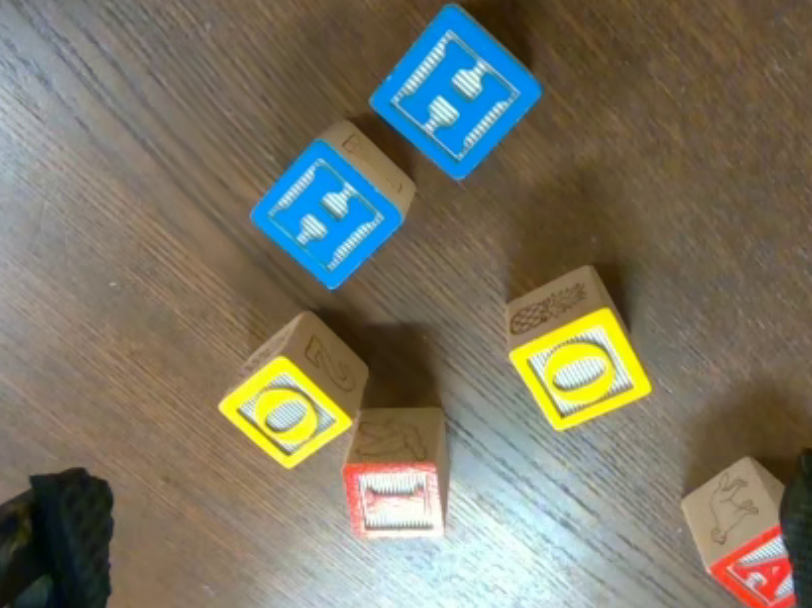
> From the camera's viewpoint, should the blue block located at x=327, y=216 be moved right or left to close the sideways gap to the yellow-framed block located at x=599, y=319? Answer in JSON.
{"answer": "right"}
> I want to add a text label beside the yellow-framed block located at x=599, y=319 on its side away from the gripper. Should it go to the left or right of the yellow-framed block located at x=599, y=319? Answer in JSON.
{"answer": "right"}
